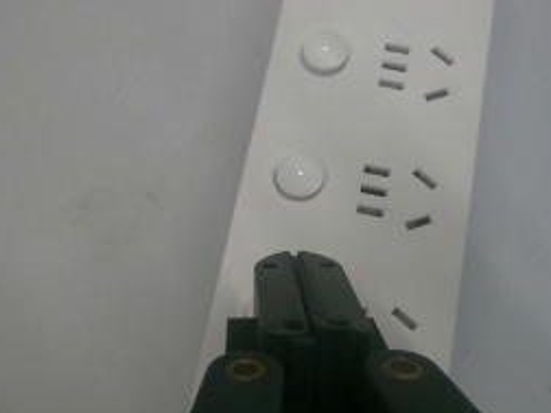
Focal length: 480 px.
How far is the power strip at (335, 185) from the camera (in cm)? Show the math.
True span ≈ 6.6 cm
Edge pixels: (243, 175), (469, 202)
Span in pixels = sqrt((469 - 243)^2 + (202 - 175)^2) = 228 px
Distance = focal length * true span / span in pixels = 480 * 6.6 / 228 = 13.9 cm
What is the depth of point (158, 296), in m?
0.165
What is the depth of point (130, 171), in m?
0.175
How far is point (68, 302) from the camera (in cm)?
16.5
